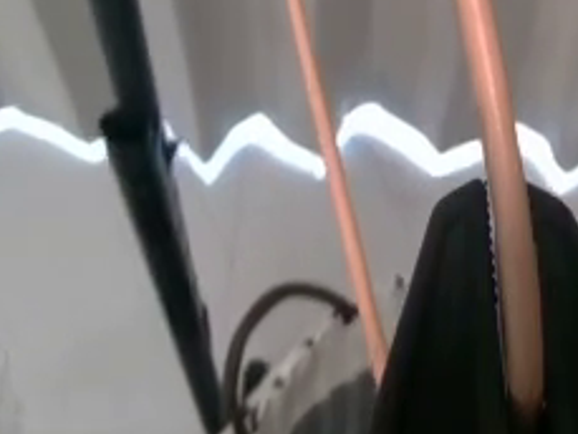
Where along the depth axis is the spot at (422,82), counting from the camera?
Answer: Around 1.18 m.
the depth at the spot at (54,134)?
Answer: 1.30 m or so.
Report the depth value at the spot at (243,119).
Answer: 1.26 m, roughly.
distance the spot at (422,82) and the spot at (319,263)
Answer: Around 0.30 m.
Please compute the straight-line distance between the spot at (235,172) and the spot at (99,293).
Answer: Straight line: 0.27 m.
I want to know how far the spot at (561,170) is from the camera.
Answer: 1.28 m from the camera.
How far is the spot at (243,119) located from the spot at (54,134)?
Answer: Roughly 0.28 m.
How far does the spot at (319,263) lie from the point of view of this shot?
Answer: It's about 1.21 m away.
